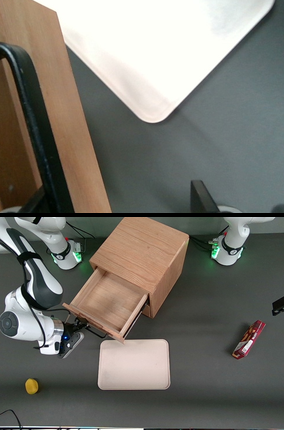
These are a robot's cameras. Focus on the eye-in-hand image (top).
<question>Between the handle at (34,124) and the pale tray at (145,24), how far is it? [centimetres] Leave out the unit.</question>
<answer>29.6</answer>
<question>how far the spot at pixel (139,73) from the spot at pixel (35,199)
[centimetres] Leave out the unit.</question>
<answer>28.8</answer>
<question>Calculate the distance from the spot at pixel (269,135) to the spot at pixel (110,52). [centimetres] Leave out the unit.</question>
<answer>28.4</answer>
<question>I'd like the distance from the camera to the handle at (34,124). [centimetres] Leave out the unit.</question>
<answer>11.7</answer>
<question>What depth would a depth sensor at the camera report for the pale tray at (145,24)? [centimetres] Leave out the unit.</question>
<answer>36.9</answer>
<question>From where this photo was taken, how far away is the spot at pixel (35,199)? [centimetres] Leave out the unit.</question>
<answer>11.5</answer>
